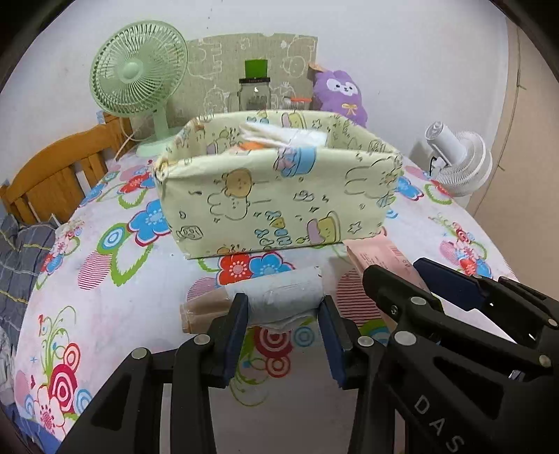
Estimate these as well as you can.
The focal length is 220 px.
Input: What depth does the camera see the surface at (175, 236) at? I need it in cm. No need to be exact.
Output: 17 cm
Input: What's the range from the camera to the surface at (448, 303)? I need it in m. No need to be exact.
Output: 0.16 m
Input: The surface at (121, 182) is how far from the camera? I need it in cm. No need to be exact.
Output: 32 cm
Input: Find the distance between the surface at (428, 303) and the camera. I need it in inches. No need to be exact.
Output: 3 in
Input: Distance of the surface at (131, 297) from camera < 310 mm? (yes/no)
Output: yes
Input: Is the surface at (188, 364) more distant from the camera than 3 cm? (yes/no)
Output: yes
